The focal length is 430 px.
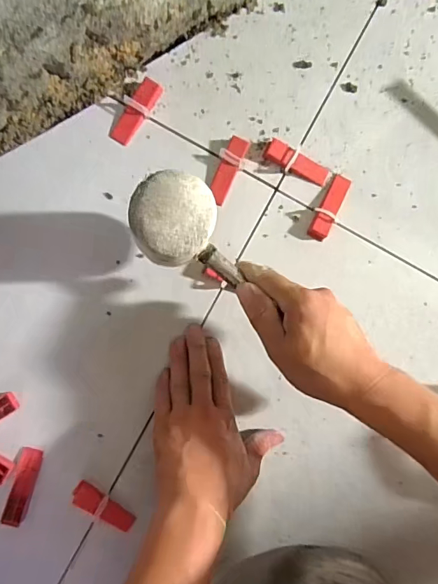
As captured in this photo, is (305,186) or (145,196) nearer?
(145,196)

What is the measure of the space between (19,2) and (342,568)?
0.548 m

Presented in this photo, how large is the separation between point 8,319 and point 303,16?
1.507 feet

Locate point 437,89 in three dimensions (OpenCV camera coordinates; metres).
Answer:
(0.245, -0.227, 0.481)

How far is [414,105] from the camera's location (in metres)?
0.479

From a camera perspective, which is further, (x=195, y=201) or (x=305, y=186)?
(x=305, y=186)

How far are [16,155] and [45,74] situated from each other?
0.091m

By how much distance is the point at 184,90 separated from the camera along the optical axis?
468 millimetres

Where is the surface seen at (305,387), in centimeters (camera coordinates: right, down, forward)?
(6.8, 7.5, 33.5)

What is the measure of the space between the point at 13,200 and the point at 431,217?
0.454 m

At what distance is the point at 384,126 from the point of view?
0.476 m

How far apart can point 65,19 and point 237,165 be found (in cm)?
20.2

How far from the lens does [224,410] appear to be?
1.361 ft

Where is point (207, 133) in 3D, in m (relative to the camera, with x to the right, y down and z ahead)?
(-0.012, -0.173, 0.467)

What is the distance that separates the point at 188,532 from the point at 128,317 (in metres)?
0.218

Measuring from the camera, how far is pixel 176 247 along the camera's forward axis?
0.320 meters

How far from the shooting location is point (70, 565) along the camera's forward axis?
1.446 feet

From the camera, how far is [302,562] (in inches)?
17.02

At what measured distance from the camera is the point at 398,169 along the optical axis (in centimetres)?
47.5

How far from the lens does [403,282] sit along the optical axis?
46.9cm
